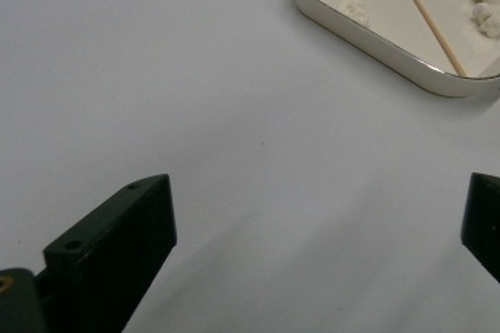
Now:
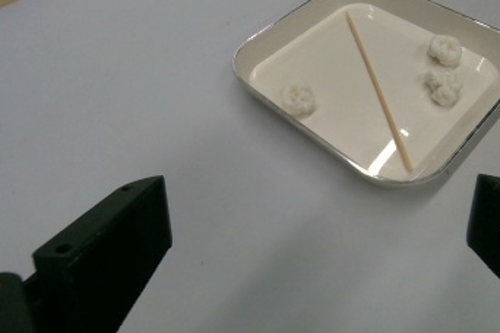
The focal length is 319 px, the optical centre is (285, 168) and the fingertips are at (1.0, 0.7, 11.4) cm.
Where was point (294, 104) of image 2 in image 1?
[353, 15]
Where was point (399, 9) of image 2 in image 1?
out of view
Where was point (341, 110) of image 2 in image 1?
[394, 30]
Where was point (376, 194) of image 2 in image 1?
[433, 99]
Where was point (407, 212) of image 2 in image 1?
[460, 120]
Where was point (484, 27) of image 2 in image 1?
out of view
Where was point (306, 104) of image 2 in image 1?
[362, 19]
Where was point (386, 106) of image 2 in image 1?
[438, 31]
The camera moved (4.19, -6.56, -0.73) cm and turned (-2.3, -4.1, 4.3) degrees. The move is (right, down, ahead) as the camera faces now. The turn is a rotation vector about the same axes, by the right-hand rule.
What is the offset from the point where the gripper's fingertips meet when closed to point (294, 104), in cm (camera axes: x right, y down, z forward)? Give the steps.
Same point in image 1: (353, 15)
Lens distortion: small
Corrected for the turn = (353, 15) rotated by (2.3, 4.1, -4.3) degrees = (366, -10)
Shift in y = -10 − 104 = -114 px
Pixels from centre = -10 − 168 = -178 px
Depth = (focal length × move down − pixels from centre × move ahead) ÷ shift = (319 × (-6.56) − (-178) × (-0.73)) ÷ (-114) = (-2092.64 − 129.94) ÷ (-114) = -2222.58 ÷ (-114) = 19.5 cm
Right of the camera = (x − centre x) × depth ÷ focal length = (294 − 285) × 19.5 ÷ 319 = 0.6 cm
Down from the camera = (y − centre y) × depth ÷ focal length = (104 − 168) × 19.5 ÷ 319 = -3.9 cm
Offset = (right, down, depth) − fingertips = (0.6, -3.9, 19.5) − (1.0, 0.7, 11.4) = (-0.4, -4.6, 8.1) cm
Between the fingers? no
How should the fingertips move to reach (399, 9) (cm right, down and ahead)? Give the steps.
Same point in image 1: out of view, so can't triangulate
Depth by eye ≈ 24.8 cm
Right of the camera ≈ 9.0 cm
Down from the camera ≈ -12.5 cm
Offset = (right, down, depth) − fingertips = (9.0, -12.5, 24.8) − (1.0, 0.7, 11.4) = (8.0, -13.2, 13.4) cm
Between the fingers? no
